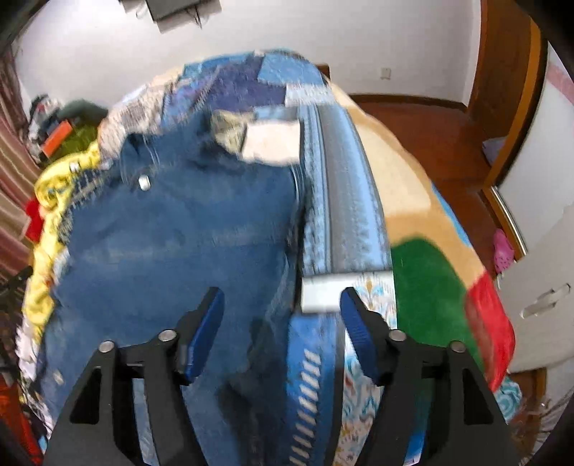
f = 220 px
Prompt: Quick one: depth of the quilt seen at (344, 201) in millimeters?
Response: 221

Prompt: Give the depth of pixel (426, 155) relative to the camera. Give it in millimeters.
Response: 989

Prompt: How much distance separates the camera from pixel (195, 97) in millimeters?
Response: 453

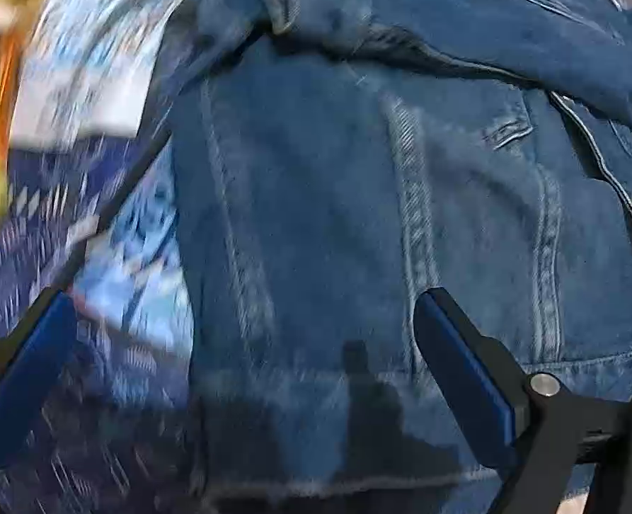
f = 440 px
Prompt: Quick one: depth of the blue denim jacket seen at (421, 142) in millimeters?
Response: 185

Prompt: Give the depth of the patterned bedspread seen at (102, 50) relative to the camera. Give it in millimeters.
Response: 221

Prompt: How much distance separates the camera from pixel (325, 445) in millimeters?
Response: 133

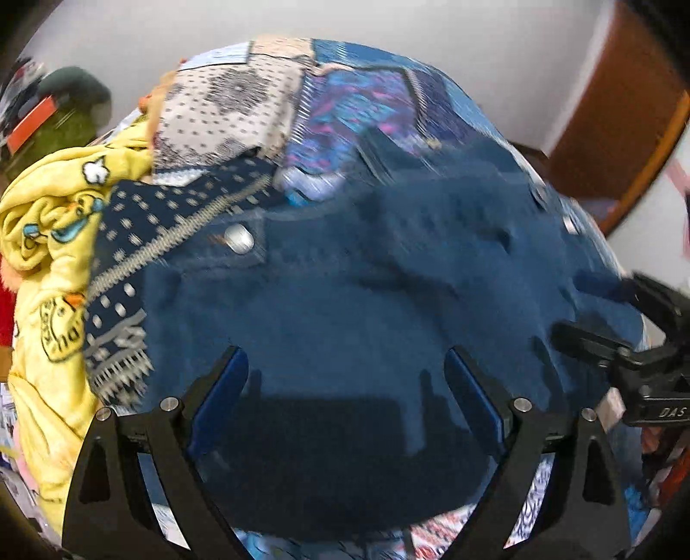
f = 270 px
Prompt: Quick one: depth of pixel (364, 340) in millimeters?
Response: 161

Prompt: Give the depth of the large dark blue denim garment seen at (367, 302) relative to the camera. Give it in millimeters.
Response: 172

Prompt: How much distance separates the camera from the patterned bedspread seen at (354, 104) in millimeters?
Response: 349

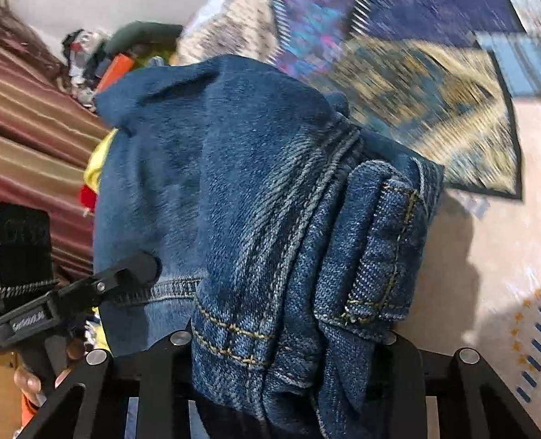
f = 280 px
Prompt: Quick one: depth of pixel (127, 128) in millimeters?
Response: 173

Prompt: Give the depth of pixel (409, 246) relative to the camera. Give it in millimeters.
Response: 79

Prompt: How much distance separates the camera from pixel (251, 317) in millimeters?
Response: 74

